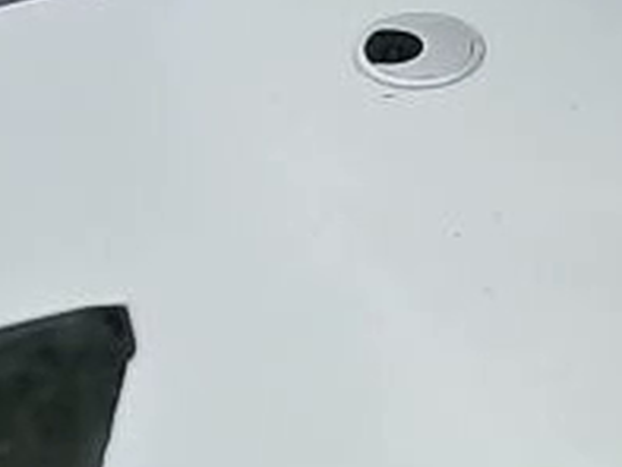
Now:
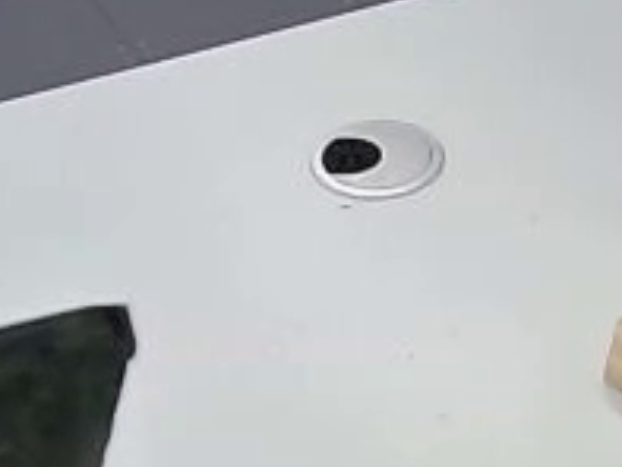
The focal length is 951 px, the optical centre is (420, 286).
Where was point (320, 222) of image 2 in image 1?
[362, 113]
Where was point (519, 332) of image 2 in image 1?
[559, 218]
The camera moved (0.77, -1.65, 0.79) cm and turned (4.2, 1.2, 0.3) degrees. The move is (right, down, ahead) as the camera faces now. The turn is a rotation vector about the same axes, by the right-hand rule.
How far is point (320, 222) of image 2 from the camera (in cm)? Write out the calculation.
Match in image 1: (362, 113)
Lens distortion: small
Without the rotation = (362, 113) rotated by (-4.2, -1.2, -0.3) degrees = (342, 184)
Parallax in y = 184 - 222 = -38 px
Pixels from centre = 184 - 286 = -102 px
Depth = (focal length * move down - pixels from centre * move ahead) / parallax = (951 * (-1.65) - (-102) * 0.79) / (-38) = (-1569.15 - (-80.58)) / (-38) = -1488.57 / (-38) = 39.2 cm
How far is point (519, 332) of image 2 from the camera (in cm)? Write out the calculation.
Match in image 1: (559, 218)
Lens distortion: small
Without the rotation = (559, 218) rotated by (-4.2, -1.2, -0.3) degrees = (538, 287)
Parallax in y = 287 - 332 = -45 px
Pixels from centre = 287 - 286 = 1 px
Depth = (focal length * move down - pixels from centre * move ahead) / parallax = (951 * (-1.65) - 1 * 0.79) / (-45) = (-1569.15 - 0.79) / (-45) = -1569.94 / (-45) = 34.9 cm
